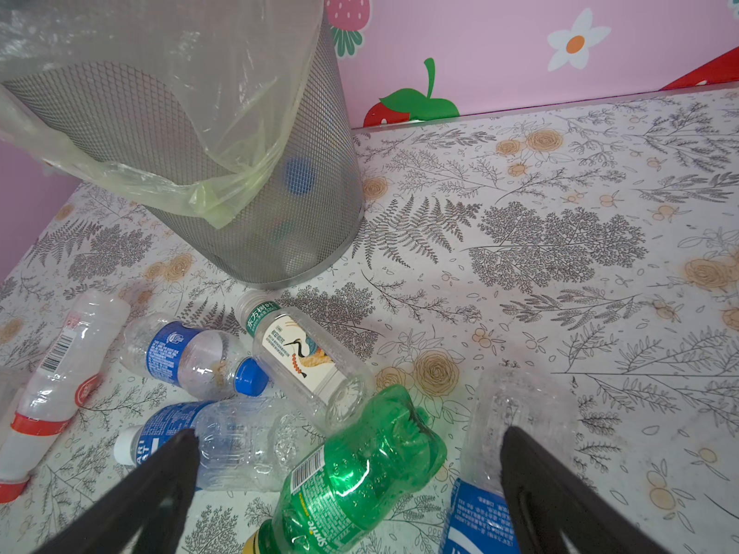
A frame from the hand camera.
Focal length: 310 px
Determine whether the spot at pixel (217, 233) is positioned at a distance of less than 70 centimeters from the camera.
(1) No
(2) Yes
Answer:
(2) Yes
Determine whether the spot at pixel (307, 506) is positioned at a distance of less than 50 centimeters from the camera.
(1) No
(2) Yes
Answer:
(2) Yes
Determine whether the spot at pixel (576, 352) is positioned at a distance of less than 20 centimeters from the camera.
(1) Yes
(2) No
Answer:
(2) No
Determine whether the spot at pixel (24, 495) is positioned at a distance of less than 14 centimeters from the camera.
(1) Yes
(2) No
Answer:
(2) No
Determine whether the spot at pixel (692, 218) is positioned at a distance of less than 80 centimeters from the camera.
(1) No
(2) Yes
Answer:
(2) Yes
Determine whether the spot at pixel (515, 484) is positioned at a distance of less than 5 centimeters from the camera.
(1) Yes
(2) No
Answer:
(2) No
